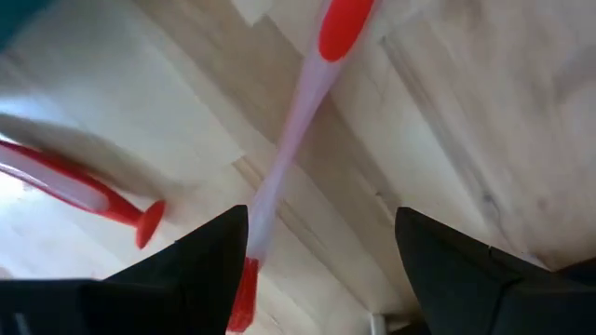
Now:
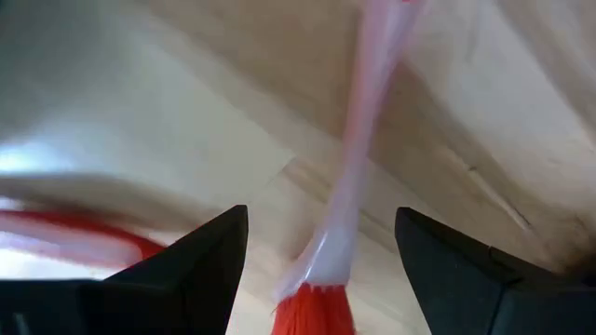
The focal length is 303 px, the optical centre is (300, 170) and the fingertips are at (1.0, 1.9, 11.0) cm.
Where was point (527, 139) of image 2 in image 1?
[419, 180]
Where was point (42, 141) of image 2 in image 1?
[53, 99]
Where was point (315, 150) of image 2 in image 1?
[259, 151]
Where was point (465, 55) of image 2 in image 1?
[375, 107]
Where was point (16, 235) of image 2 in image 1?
[11, 166]
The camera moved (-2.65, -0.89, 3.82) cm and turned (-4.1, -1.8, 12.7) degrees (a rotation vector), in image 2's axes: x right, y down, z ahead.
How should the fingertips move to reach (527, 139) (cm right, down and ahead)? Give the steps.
In image 1: (419, 180)
Lens distortion: small
Without the rotation = (419, 180) rotated by (4.1, 1.8, -12.7) degrees = (427, 131)
Parallax in x = 427 - 527 = -100 px
Pixels from centre = 427 - 300 = 127 px
Depth = (focal length * move right - pixels from centre * move ahead) / parallax = (303 * (-2.65) - 127 * 3.82) / (-100) = (-802.95 - 485.14) / (-100) = -1288.09 / (-100) = 12.9 cm
Right of the camera = (x - centre x) * depth / focal length = (527 - 300) * 12.9 / 303 = 9.7 cm
Down from the camera = (y - centre y) * depth / focal length = (139 - 170) * 12.9 / 303 = -1.3 cm
Offset = (right, down, depth) - fingertips = (9.7, -1.3, 12.9) - (1.0, 1.9, 11.0) = (8.7, -3.2, 1.9) cm
Is that point where the fingertips would close? no
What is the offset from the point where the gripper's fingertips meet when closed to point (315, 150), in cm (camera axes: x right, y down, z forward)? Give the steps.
In image 1: (259, 151)
Lens distortion: small
Without the rotation = (259, 151) rotated by (4.1, 1.8, -12.7) degrees = (263, 138)
Parallax in x = 263 - 315 = -52 px
Pixels from centre = 263 - 300 = -37 px
Depth = (focal length * move right - pixels from centre * move ahead) / parallax = (303 * (-2.65) - (-37) * 3.82) / (-52) = (-802.95 - (-141.34)) / (-52) = -661.61 / (-52) = 12.7 cm
Right of the camera = (x - centre x) * depth / focal length = (315 - 300) * 12.7 / 303 = 0.6 cm
Down from the camera = (y - centre y) * depth / focal length = (150 - 170) * 12.7 / 303 = -0.8 cm
Offset = (right, down, depth) - fingertips = (0.6, -0.8, 12.7) - (1.0, 1.9, 11.0) = (-0.4, -2.7, 1.7) cm
Is that point where the fingertips would close? no
